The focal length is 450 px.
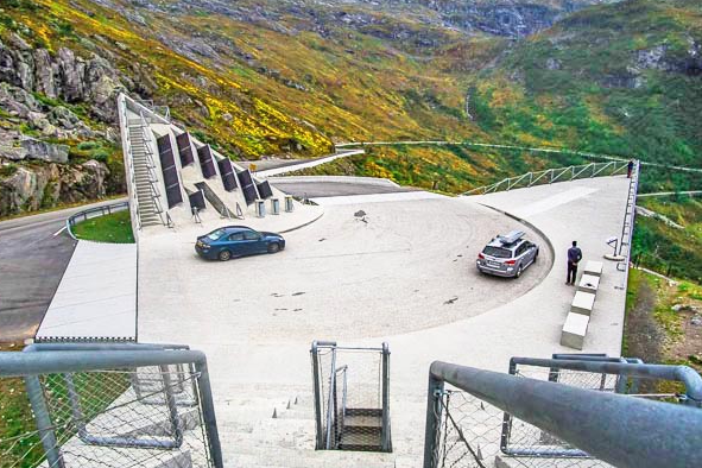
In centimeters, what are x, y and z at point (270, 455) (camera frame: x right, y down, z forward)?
(-108, 296, 606)

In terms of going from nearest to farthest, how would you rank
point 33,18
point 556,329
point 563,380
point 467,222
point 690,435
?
point 690,435 < point 563,380 < point 556,329 < point 467,222 < point 33,18

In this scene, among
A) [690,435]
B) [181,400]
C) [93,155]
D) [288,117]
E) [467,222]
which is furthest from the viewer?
[288,117]

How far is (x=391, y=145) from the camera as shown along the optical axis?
199ft

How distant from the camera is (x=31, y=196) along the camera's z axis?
24.7m

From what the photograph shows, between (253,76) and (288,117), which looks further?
(253,76)

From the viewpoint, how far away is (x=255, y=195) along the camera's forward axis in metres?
26.1

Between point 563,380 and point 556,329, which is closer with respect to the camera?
point 563,380

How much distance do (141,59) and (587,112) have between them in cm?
6796

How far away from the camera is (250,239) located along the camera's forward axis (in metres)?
19.0

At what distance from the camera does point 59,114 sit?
3265 cm

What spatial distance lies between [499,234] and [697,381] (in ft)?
66.3

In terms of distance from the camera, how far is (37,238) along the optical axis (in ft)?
64.8

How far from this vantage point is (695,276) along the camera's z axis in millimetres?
27894

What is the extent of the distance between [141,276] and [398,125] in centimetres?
6622

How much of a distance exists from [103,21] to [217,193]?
51.8 meters

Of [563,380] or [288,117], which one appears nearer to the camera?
[563,380]

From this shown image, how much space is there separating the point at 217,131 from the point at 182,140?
2006 centimetres

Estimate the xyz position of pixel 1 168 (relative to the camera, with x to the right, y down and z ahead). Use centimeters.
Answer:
(-1869, -354, 2411)

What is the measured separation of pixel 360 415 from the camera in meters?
7.73

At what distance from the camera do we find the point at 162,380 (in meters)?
5.11

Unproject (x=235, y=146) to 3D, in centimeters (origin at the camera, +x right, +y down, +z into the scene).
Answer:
(-1126, -855, 4410)

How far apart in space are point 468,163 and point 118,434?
61.9m
